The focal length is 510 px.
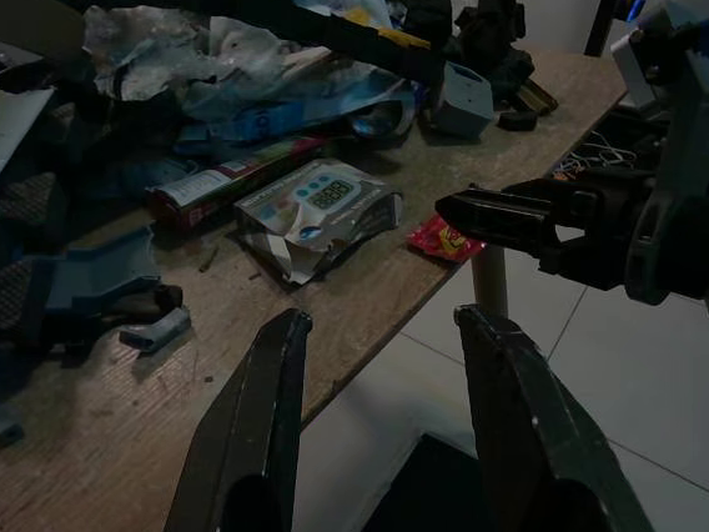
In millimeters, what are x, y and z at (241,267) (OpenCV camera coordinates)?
(-67, 1, 309)

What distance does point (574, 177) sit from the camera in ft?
0.93

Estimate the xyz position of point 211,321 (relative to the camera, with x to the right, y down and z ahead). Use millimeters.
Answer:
(-75, 29, 273)

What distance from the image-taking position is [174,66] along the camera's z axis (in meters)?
0.35

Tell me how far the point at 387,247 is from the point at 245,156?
0.398ft

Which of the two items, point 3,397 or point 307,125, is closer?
point 3,397

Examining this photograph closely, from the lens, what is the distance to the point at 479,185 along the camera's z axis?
1.303 ft

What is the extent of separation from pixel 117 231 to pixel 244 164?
9.2 centimetres

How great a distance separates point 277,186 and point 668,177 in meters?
0.22

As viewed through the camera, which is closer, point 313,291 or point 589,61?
point 313,291

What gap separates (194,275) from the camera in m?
0.30

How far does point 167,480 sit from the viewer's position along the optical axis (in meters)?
0.20

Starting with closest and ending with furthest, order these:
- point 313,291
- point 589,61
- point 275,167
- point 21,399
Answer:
point 21,399
point 313,291
point 275,167
point 589,61

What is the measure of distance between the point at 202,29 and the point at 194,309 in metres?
0.26

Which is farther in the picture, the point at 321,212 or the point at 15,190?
the point at 321,212

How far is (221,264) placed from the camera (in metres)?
0.31

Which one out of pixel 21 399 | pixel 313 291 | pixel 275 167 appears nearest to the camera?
pixel 21 399

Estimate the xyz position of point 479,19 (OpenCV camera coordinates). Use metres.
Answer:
(0.123, -0.242, 0.503)

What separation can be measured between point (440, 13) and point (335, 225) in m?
0.25

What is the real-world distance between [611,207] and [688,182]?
0.03 metres

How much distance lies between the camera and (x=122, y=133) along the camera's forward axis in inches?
12.53

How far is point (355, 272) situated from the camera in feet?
1.01

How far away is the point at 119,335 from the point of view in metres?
0.25
